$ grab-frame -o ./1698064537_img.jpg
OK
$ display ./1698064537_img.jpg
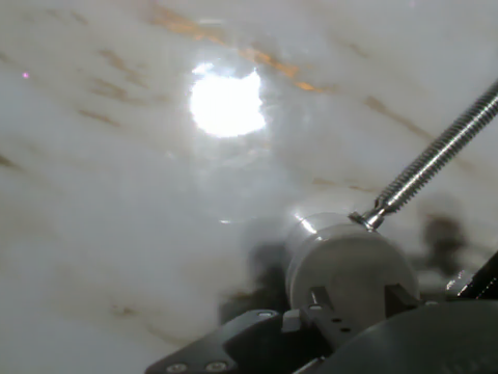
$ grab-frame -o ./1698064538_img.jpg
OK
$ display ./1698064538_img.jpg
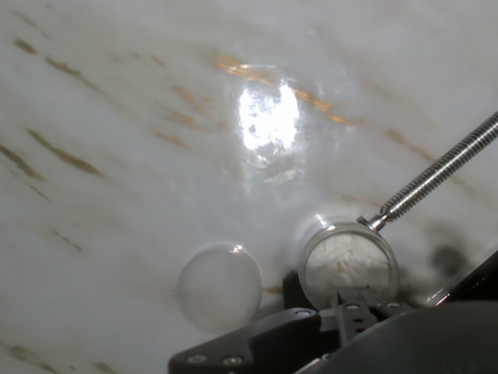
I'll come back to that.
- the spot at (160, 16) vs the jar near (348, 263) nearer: the jar near (348, 263)
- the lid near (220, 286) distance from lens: 378mm
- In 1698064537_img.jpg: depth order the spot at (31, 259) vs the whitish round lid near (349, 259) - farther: the spot at (31, 259)
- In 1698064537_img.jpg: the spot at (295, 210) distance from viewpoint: 307mm
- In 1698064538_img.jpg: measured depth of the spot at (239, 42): 377mm
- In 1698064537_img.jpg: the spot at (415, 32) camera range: 301mm
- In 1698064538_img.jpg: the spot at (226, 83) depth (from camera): 378mm
